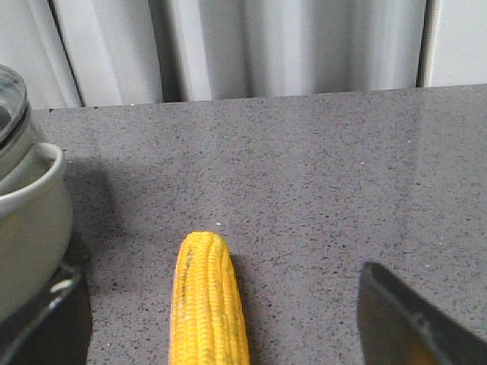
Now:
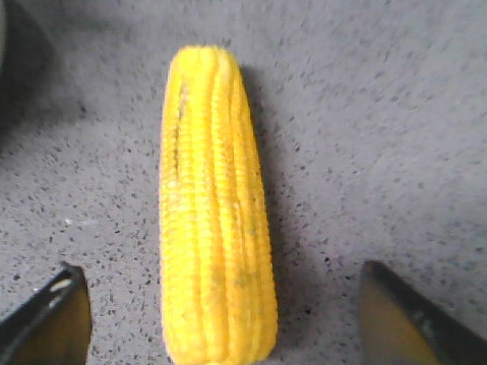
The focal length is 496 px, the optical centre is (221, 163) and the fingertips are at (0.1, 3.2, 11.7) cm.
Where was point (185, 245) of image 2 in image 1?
[188, 339]
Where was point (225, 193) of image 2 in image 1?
[216, 308]
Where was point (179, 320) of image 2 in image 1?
out of view
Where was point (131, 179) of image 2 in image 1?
[147, 328]
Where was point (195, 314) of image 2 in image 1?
out of view
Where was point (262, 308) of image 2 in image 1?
out of view
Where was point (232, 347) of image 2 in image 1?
out of view
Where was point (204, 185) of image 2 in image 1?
[202, 303]
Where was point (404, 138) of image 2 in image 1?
[344, 296]
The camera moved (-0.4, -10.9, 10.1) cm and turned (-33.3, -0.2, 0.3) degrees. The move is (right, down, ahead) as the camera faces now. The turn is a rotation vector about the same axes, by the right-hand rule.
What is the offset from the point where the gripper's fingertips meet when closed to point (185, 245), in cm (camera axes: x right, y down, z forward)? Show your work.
In image 1: (188, 339)
Lens distortion: small
Without the rotation = (188, 339) rotated by (33.3, 0.2, -0.3) degrees = (191, 42)
Parallax in y = 42 - 245 = -203 px
Pixels from centre = 42 - 163 = -121 px
Depth = (focal length · move down - pixels from centre · move ahead) / parallax = (496 · (-10.9) - (-121) · 10.1) / (-203) = (-5406.4 - (-1222.1)) / (-203) = -4184.3 / (-203) = 20.6 cm
Right of the camera = (x - centre x) · depth / focal length = (185 - 221) · 20.6 / 496 = -1.5 cm
Down from the camera = (y - centre y) · depth / focal length = (245 - 163) · 20.6 / 496 = 3.4 cm
From the fingertips = (right, down, depth) - fingertips = (-1.5, 3.4, 20.6) - (0.1, 3.2, 11.7) = (-1.6, 0.2, 8.9) cm
Between the fingers? no
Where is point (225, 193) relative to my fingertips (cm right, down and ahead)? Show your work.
In image 1: (216, 308)
Lens distortion: small
Without the rotation = (216, 308) rotated by (33.3, 0.2, -0.3) degrees = (218, 11)
Parallax in y = 11 - 193 = -182 px
Pixels from centre = 11 - 163 = -152 px
Depth = (focal length · move down - pixels from centre · move ahead) / parallax = (496 · (-10.9) - (-152) · 10.1) / (-182) = (-5406.4 - (-1535.2)) / (-182) = -3871.2 / (-182) = 21.3 cm
Right of the camera = (x - centre x) · depth / focal length = (225 - 221) · 21.3 / 496 = 0.2 cm
Down from the camera = (y - centre y) · depth / focal length = (193 - 163) · 21.3 / 496 = 1.3 cm
From the fingertips = (right, down, depth) - fingertips = (0.2, 1.3, 21.3) - (0.1, 3.2, 11.7) = (0.1, -1.9, 9.6) cm
Between the fingers? no
